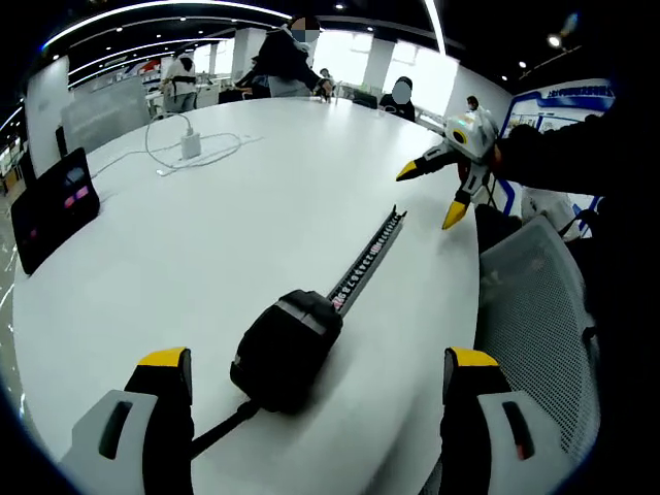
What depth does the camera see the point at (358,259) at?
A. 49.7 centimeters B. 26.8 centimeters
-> B
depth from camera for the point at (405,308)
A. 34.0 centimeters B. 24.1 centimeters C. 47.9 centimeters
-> B
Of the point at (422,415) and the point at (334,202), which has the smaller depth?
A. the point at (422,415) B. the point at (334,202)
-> A
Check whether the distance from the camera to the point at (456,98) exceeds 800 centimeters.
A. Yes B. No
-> B
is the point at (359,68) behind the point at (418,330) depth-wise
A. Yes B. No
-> A
